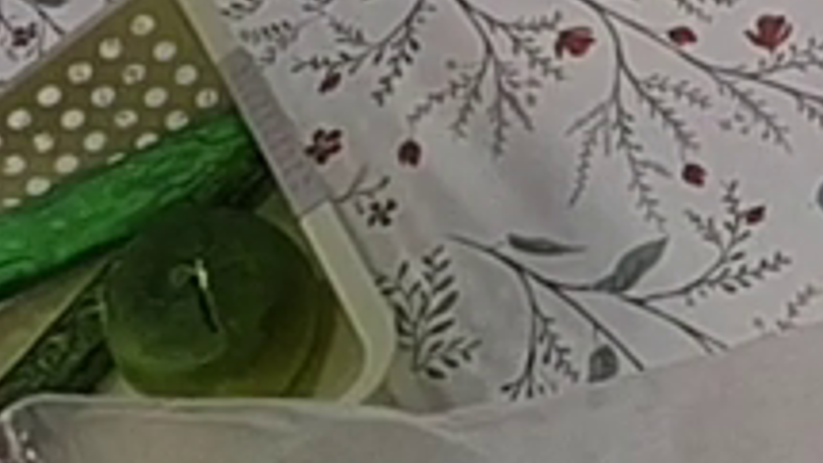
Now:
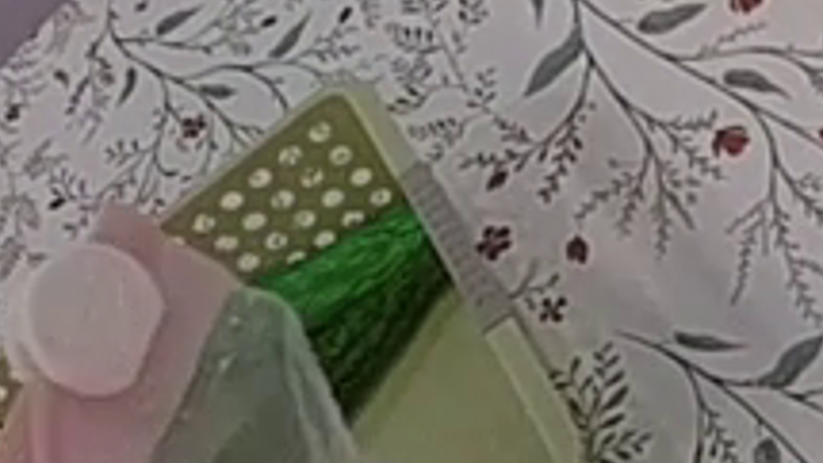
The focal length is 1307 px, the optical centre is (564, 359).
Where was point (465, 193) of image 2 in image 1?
[295, 96]
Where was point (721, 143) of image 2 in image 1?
[564, 44]
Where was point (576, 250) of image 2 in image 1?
[408, 153]
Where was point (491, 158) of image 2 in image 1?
[325, 61]
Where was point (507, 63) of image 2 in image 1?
out of view
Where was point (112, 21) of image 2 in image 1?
out of view
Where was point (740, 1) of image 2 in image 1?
out of view
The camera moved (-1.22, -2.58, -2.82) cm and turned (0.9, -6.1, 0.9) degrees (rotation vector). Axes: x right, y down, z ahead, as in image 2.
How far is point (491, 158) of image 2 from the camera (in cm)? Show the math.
Match in image 1: (325, 61)
Lens distortion: too large to triangulate
Estimated depth ≈ 55.6 cm
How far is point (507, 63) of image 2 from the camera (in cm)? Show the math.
Match in image 1: out of view, so can't triangulate
Estimated depth ≈ 57.7 cm
